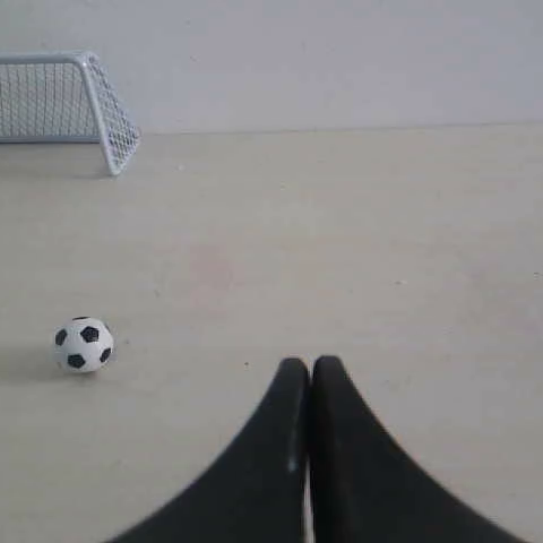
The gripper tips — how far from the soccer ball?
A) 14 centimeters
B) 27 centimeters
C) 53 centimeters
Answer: B)
